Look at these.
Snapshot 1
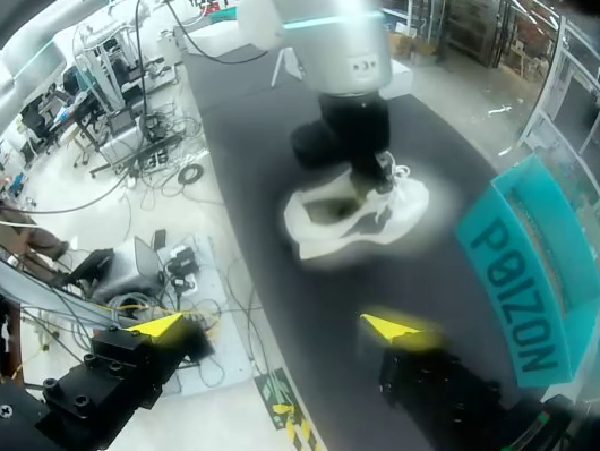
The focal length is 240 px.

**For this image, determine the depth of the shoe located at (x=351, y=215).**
Approx. 35.8 cm.

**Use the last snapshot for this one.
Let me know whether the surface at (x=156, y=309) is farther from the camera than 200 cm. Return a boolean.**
False

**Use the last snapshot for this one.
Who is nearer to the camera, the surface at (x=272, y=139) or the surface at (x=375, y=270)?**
The surface at (x=375, y=270).

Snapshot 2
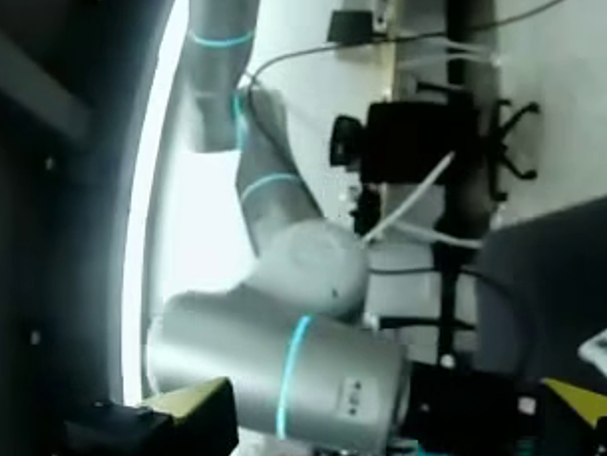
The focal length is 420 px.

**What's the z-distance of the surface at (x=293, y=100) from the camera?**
Approx. 334.5 cm.

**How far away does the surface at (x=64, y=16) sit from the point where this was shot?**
Approx. 257.5 cm.

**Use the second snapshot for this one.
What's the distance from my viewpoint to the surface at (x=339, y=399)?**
Approx. 25.8 cm.

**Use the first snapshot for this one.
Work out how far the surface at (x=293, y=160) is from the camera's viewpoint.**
Approx. 53.5 cm.

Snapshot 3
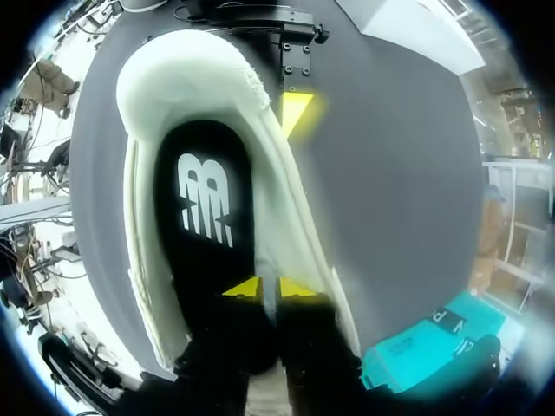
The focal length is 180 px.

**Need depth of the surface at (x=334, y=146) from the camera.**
Approx. 14.5 cm.

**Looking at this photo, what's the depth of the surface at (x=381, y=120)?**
Approx. 14.4 cm.

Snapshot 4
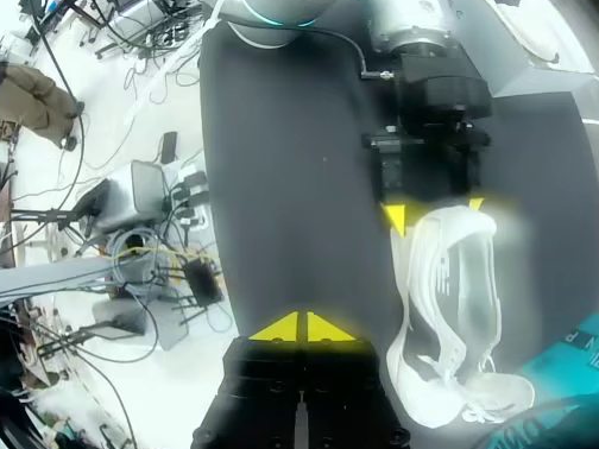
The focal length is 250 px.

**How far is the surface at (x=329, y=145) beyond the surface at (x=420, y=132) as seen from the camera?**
Approx. 6.5 cm.

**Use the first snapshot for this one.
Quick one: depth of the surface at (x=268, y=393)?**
Approx. 88.3 cm.

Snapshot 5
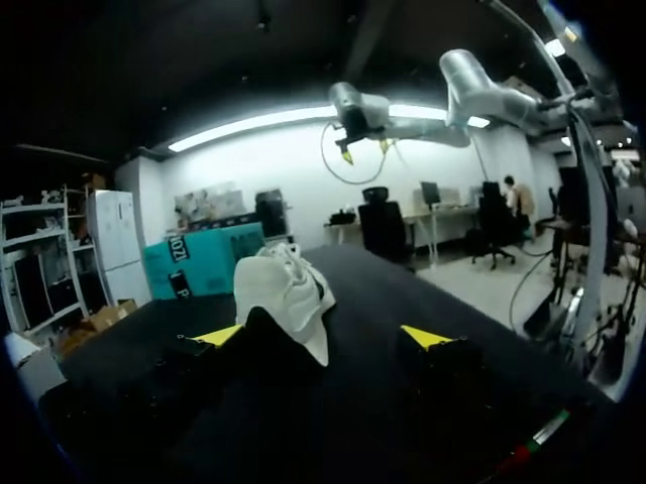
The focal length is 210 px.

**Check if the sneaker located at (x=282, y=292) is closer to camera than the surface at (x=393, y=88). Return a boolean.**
True

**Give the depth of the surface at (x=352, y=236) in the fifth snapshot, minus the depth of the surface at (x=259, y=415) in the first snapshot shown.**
239.5 cm.

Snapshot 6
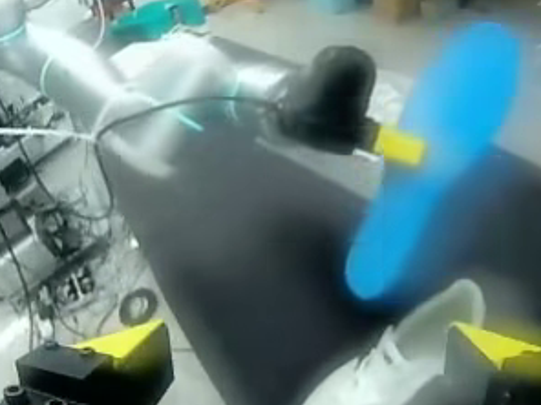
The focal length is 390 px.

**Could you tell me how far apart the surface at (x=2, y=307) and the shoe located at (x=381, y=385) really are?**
Approx. 236.4 cm.

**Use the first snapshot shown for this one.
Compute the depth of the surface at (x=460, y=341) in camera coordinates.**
Approx. 32.0 cm.

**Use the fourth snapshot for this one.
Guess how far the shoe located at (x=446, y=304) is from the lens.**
Approx. 22.5 cm.

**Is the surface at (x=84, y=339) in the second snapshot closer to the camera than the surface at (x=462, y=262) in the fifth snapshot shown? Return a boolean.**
False

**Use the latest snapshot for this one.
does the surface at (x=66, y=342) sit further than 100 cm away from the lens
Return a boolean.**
True

